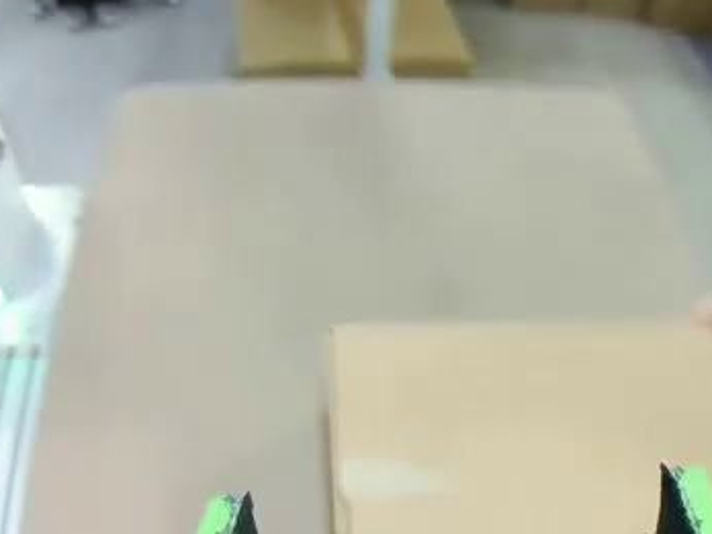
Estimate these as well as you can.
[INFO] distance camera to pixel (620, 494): 40.6 centimeters
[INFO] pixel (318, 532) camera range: 49.5 centimeters
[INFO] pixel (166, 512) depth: 49.9 centimeters
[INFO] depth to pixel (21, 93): 220.0 centimeters
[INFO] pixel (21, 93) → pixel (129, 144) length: 173.3 centimeters
